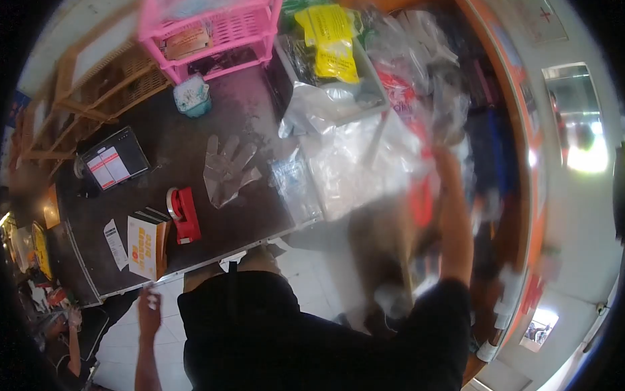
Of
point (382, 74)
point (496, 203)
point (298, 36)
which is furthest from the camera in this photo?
point (496, 203)

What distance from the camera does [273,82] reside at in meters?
0.57

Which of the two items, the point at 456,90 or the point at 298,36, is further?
the point at 456,90

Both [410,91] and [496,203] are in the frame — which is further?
[496,203]

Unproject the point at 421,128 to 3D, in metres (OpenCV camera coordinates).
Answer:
(0.430, -0.265, 0.703)

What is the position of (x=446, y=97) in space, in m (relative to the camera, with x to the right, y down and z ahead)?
(0.550, -0.403, 0.644)

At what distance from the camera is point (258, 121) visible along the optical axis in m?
0.59

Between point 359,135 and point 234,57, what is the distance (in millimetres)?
495

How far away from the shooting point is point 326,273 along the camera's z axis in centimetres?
147.3

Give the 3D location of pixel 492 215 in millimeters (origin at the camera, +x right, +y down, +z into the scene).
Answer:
(936, 108, 769)

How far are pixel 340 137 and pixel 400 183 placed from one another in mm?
278

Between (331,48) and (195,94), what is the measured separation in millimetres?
418

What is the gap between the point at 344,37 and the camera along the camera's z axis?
503 millimetres

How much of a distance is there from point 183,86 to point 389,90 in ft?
2.24

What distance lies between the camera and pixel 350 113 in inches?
22.91

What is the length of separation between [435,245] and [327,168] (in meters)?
0.62

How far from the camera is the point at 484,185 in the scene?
771 millimetres

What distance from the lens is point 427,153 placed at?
72.9 centimetres

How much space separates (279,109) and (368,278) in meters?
1.56

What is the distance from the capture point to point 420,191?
2.413 feet

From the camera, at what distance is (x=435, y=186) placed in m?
0.76

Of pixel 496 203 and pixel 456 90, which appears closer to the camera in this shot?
pixel 456 90

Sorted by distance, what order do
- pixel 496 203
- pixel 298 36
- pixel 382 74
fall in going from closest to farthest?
pixel 298 36, pixel 382 74, pixel 496 203
